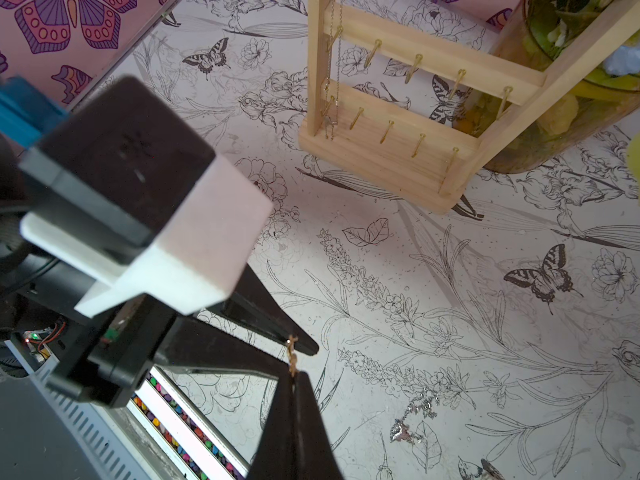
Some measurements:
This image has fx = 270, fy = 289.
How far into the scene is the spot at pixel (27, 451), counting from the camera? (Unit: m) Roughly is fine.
It's roughly 0.32 m from the lens.
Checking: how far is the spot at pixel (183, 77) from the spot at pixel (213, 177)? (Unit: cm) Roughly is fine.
Roughly 50 cm.
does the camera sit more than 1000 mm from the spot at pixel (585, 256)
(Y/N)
N
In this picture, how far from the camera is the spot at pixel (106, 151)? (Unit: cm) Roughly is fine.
Estimated at 6 cm.
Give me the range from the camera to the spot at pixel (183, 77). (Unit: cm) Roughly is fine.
I'd estimate 46 cm.
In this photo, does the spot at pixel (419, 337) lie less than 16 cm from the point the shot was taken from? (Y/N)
N
